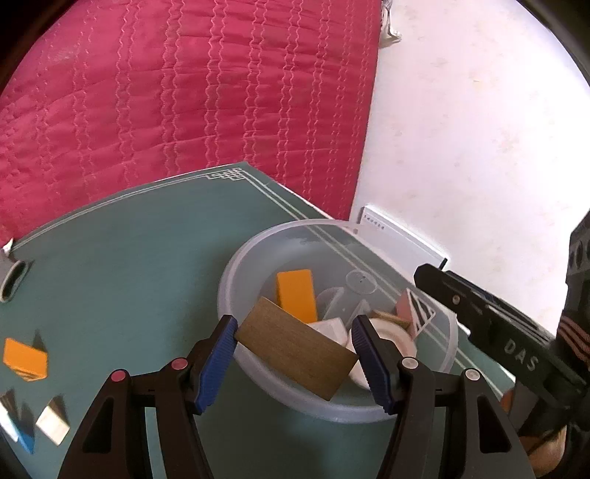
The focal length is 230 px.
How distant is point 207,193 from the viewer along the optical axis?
37.4 centimetres

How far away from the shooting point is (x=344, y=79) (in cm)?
53.3

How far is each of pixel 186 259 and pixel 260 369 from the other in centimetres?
17.1

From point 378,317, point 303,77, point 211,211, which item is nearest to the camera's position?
point 378,317

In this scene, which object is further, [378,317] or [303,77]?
[303,77]

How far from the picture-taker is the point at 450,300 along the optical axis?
11.0cm

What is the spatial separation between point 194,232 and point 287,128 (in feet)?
1.406

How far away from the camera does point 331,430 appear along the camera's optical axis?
130 mm

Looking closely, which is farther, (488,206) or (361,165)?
(361,165)

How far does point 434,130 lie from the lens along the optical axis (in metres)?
0.551

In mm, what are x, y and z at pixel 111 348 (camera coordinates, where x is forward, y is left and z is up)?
(145, 169, -82)

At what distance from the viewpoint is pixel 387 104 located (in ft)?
2.081

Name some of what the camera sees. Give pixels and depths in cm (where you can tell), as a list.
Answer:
- clear plastic bowl (317, 223)
- green table (129, 258): 23.2 cm
- red quilted cloth (184, 92): 34.0 cm
- orange block (26, 359)
- flat brown wooden board (295, 350): 10.5 cm
- white block (54, 424)

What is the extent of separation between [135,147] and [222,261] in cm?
35.8

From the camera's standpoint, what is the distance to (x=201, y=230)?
293mm

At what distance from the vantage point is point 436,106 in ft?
1.659

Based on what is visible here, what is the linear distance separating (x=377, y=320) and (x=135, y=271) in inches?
10.43

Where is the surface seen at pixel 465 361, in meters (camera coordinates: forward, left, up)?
(0.176, -0.183, -0.110)
